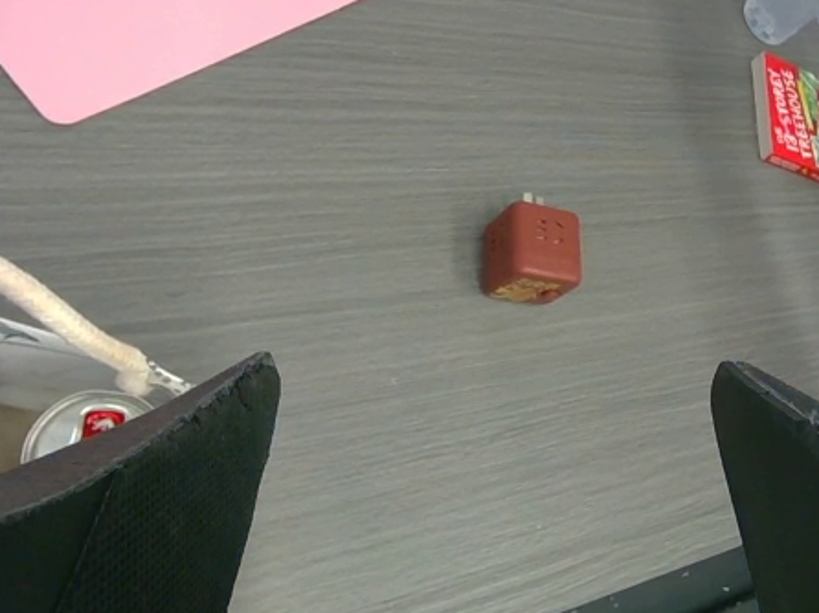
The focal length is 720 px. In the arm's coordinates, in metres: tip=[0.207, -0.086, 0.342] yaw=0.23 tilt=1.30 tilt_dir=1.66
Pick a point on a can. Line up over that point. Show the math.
Can: pixel (85, 421)
Spot straight below the gripper: (256, 496)
Offset right in the picture ≈ -0.088 m
Offset up in the picture ≈ 0.014 m
Picture right, in the arm's axes = (cos(yaw), sin(yaw)) = (cos(0.23), sin(0.23)) = (0.974, 0.228)
Picture up, in the arm's axes = (-sin(yaw), cos(yaw)) = (-0.228, 0.974)
Move = offset right × picture right + offset up × picture up = -0.088 × (0.974, 0.228) + 0.014 × (-0.228, 0.974) = (-0.089, -0.006) m
New position = tip + move = (0.207, -0.086) + (-0.089, -0.006) = (0.118, -0.092) m
Length of the move = √((-0.089)² + (-0.006)²) = 0.089 m
Lined up before moving (within 0.02 m)? 0.089 ≥ 0.02, so no
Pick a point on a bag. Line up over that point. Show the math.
Bag: pixel (24, 362)
Spot straight below the gripper: (256, 496)
Offset right in the picture ≈ -0.117 m
Offset up in the picture ≈ 0.043 m
Picture right, in the arm's axes = (cos(yaw), sin(yaw)) = (cos(0.23), sin(0.23)) = (0.974, 0.228)
Picture up, in the arm's axes = (-sin(yaw), cos(yaw)) = (-0.228, 0.974)
Move = offset right × picture right + offset up × picture up = -0.117 × (0.974, 0.228) + 0.043 × (-0.228, 0.974) = (-0.124, 0.015) m
New position = tip + move = (0.207, -0.086) + (-0.124, 0.015) = (0.083, -0.071) m
Length of the move = √((-0.124)² + 0.015²) = 0.125 m
Lined up before moving (within 0.02 m)? 0.125 ≥ 0.02, so no
